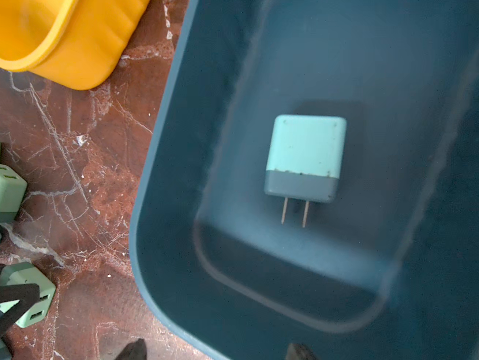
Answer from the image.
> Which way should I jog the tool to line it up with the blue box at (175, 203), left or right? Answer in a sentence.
To center on the blue box at (175, 203), the arm must translate left.
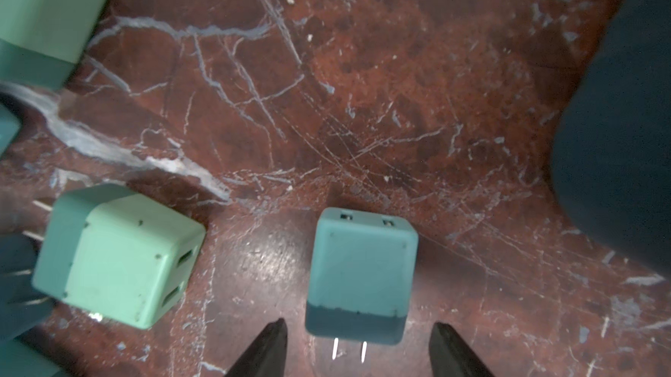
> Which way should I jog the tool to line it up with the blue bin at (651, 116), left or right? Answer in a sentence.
To center on the blue bin at (651, 116), the arm must translate right.
